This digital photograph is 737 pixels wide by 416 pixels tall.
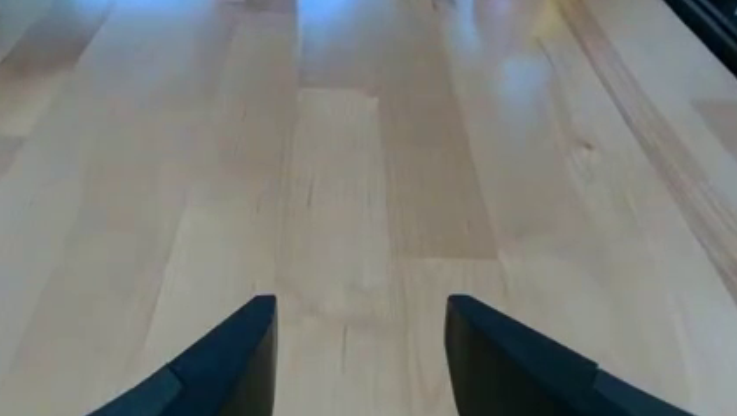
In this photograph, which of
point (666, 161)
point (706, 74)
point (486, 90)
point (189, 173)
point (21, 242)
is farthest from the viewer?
point (706, 74)

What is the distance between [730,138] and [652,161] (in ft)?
0.195

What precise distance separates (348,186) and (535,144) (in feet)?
0.359

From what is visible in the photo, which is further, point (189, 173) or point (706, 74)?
point (706, 74)

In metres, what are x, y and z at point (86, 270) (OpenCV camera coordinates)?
(-0.117, 0.026, 0.223)

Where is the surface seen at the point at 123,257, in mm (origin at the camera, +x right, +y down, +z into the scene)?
(-104, 21, 230)

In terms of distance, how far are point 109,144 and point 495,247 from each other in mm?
199

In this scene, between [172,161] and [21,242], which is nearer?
[21,242]

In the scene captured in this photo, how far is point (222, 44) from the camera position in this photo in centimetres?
36.8

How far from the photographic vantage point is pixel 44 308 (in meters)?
0.207

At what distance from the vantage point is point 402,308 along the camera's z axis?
0.227 meters

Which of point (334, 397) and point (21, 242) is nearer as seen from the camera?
point (334, 397)

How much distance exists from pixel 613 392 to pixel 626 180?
0.253 meters

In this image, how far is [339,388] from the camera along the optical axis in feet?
0.650

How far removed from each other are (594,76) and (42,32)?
364 millimetres

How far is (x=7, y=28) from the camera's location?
361 millimetres

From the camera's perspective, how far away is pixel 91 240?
0.234 meters

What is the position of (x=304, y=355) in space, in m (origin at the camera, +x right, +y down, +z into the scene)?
(-0.024, 0.054, 0.206)

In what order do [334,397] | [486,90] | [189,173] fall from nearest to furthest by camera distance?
[334,397] < [189,173] < [486,90]

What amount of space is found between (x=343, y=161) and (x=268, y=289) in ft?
0.295

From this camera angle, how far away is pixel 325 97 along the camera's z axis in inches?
13.10

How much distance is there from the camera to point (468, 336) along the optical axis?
94 mm

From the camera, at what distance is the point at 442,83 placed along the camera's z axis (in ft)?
1.164
